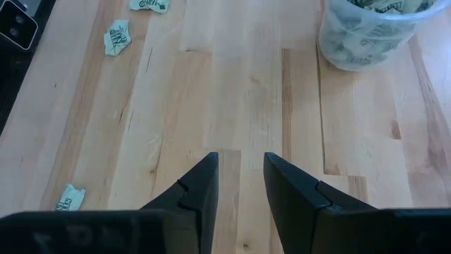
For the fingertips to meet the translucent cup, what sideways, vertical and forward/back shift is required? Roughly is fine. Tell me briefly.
114 millimetres right, 60 millimetres up and 125 millimetres forward.
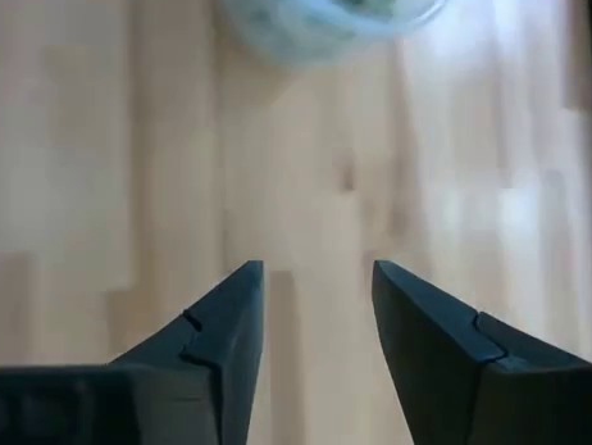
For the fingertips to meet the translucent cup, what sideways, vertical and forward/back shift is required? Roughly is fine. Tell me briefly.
7 millimetres left, 68 millimetres up and 100 millimetres forward.
